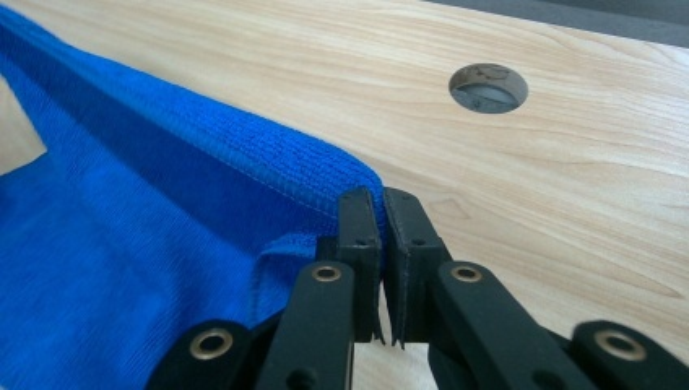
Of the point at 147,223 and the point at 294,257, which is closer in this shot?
the point at 294,257

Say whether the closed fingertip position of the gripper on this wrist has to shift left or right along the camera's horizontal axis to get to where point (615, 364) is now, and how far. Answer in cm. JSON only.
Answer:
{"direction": "right", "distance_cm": 2.9}

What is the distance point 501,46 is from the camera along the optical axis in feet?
0.834

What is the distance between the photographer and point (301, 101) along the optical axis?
0.804 ft

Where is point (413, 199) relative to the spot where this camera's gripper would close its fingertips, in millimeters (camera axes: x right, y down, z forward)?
(11, -5, -11)

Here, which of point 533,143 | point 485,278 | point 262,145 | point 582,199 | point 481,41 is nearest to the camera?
point 485,278

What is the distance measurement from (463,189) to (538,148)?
2.08 inches

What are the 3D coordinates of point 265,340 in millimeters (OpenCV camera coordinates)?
(-14, 26, 62)

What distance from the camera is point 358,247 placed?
0.076 metres

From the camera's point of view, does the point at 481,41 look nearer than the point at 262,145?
No

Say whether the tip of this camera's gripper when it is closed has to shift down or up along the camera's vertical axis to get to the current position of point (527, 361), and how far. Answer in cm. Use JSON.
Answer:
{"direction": "down", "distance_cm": 1.6}

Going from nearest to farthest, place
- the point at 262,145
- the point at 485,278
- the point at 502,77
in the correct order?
the point at 485,278 < the point at 262,145 < the point at 502,77

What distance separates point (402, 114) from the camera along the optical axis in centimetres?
22.8

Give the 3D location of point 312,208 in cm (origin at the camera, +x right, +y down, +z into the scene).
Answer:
(-1.2, 0.5, 13.7)

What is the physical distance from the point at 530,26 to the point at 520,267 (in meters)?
0.195

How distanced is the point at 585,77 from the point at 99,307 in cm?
31.1

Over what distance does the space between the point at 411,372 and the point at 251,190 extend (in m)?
0.105

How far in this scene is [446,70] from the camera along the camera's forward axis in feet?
0.808

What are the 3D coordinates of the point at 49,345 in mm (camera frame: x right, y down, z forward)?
(-133, 68, 159)

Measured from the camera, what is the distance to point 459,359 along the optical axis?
0.061 metres

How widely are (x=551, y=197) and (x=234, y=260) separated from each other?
0.546ft

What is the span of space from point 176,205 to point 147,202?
19 mm

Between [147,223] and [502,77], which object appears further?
[502,77]

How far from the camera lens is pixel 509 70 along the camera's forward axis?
23.9 centimetres

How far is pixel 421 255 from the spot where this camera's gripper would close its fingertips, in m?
0.039

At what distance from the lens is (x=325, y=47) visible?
0.275 m

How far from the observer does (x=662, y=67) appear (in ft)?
0.740
